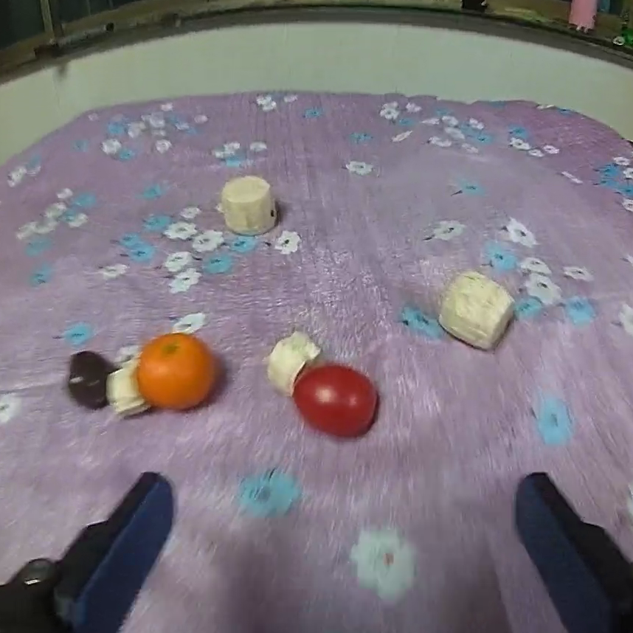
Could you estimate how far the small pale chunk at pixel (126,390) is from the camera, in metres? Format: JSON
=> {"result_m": 0.177}
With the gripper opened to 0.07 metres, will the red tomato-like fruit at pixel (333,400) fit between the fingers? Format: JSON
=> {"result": true}
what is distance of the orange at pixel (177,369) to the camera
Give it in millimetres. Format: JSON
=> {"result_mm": 177}
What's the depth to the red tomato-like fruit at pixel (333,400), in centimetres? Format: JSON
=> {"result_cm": 16.8}
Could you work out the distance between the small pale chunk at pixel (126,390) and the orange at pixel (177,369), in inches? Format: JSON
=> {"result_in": 1.0}
